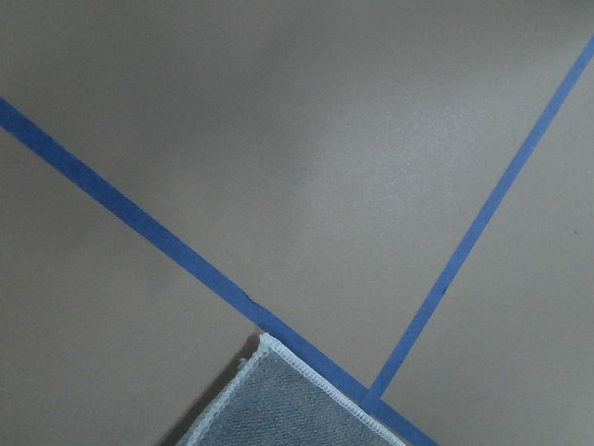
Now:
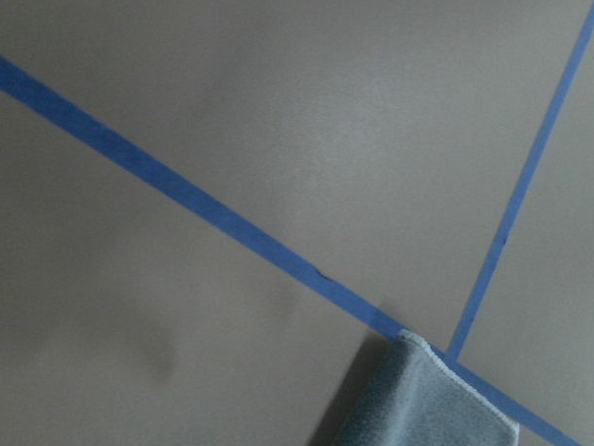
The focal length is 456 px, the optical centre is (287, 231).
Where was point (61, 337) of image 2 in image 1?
[13, 322]
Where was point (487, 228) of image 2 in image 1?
[425, 278]
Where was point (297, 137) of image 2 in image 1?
[242, 179]
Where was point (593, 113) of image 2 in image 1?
[554, 181]
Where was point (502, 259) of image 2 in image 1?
[439, 309]
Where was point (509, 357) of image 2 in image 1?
[439, 402]
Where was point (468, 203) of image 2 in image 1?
[407, 253]
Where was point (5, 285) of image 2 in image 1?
out of view
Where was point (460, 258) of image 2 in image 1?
[394, 303]
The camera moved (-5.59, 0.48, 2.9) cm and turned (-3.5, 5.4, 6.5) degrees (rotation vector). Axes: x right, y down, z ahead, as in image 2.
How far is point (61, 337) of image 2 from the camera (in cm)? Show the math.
In image 1: (13, 322)
Lens distortion: small
Corrected for the turn = (13, 322) rotated by (3.5, -5.4, -6.5) degrees = (-34, 332)
Parallax in x = -34 - 61 = -95 px
Pixels from centre = -34 - 287 = -321 px
Depth = (focal length * move right - pixels from centre * move ahead) / parallax = (456 * (-5.59) - (-321) * 2.9) / (-95) = (-2549.04 - (-930.9)) / (-95) = -1618.14 / (-95) = 17.0 cm
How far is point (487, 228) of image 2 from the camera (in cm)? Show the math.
In image 1: (425, 278)
Lens distortion: small
Corrected for the turn = (425, 278) rotated by (3.5, -5.4, -6.5) degrees = (382, 236)
Parallax in x = 382 - 487 = -105 px
Pixels from centre = 382 - 287 = 95 px
Depth = (focal length * move right - pixels from centre * move ahead) / parallax = (456 * (-5.59) - 95 * 2.9) / (-105) = (-2549.04 - 275.5) / (-105) = -2824.54 / (-105) = 26.9 cm
